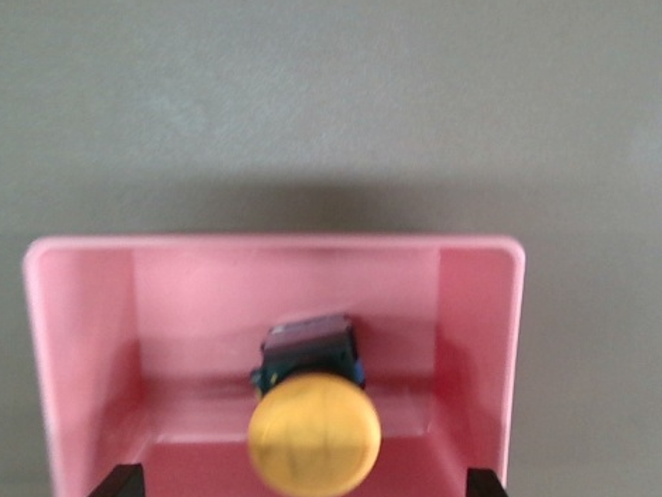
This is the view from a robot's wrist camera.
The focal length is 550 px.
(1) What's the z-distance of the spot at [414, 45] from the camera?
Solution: ~8.6 inches
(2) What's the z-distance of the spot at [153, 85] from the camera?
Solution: ~8.5 inches
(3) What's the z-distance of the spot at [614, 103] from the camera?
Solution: ~8.9 inches
